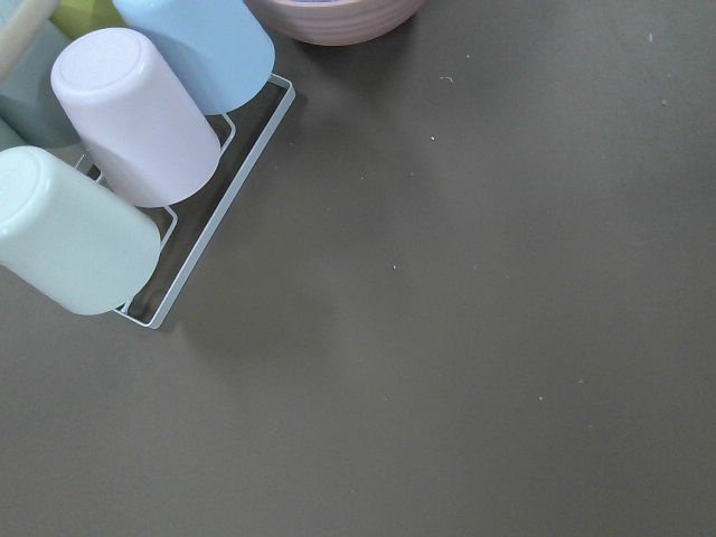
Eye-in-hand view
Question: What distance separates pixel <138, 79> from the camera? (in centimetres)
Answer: About 27 cm

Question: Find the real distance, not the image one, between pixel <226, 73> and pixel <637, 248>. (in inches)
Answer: About 12 in

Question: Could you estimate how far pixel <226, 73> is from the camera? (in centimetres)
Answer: About 32 cm

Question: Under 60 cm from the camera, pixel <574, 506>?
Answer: Yes

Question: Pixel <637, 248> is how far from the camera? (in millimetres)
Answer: About 380 mm

